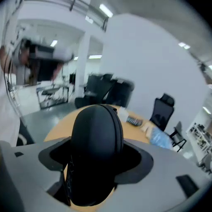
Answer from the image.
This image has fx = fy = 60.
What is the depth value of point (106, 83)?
1.271 meters

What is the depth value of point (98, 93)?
1.318 meters

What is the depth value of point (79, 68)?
1.587 meters

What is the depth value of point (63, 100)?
1.899 meters

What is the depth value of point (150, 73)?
1.336 meters

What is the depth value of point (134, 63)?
1.454 meters

